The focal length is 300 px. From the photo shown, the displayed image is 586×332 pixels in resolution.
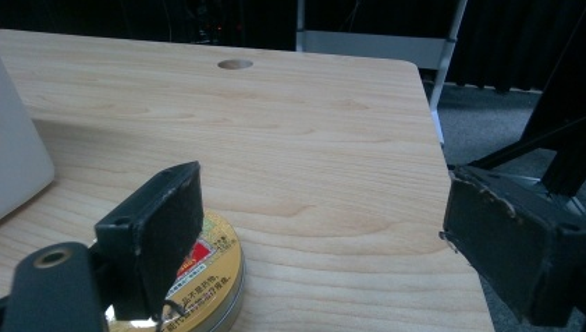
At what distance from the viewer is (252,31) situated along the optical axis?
6.091 feet

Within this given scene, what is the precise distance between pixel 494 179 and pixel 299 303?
97mm

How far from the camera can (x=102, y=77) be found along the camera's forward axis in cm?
37.5

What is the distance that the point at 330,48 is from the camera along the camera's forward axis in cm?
140.7

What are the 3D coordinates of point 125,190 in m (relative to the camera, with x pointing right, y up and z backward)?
(-0.111, -0.016, -0.201)

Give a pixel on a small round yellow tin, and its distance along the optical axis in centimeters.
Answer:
(215, 271), 12.5 centimeters

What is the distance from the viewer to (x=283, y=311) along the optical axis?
5.32 inches

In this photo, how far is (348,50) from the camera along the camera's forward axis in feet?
4.581

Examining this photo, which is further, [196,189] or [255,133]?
[255,133]

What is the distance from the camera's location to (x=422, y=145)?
0.252m

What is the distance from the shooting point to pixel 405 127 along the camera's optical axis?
277 mm

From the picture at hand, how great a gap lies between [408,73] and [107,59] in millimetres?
427

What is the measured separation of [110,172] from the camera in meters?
0.217

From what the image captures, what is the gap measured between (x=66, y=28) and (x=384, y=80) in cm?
190.8

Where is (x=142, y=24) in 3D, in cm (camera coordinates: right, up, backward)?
(-77.7, 73.2, -155.6)

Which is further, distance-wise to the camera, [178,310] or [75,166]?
[75,166]

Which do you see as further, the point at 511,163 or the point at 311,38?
the point at 311,38

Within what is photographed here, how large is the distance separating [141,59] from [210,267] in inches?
16.22
